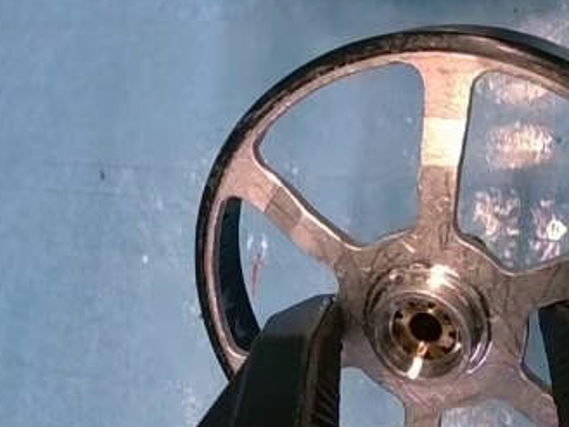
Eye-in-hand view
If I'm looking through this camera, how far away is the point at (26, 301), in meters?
0.240 meters

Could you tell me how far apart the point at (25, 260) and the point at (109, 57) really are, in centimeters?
7.4 centimeters

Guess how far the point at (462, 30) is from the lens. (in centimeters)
8.5 centimeters

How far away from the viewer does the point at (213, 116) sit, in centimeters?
21.1 centimeters

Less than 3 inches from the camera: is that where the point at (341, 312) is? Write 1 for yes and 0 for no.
0

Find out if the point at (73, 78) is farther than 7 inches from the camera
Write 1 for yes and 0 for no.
1

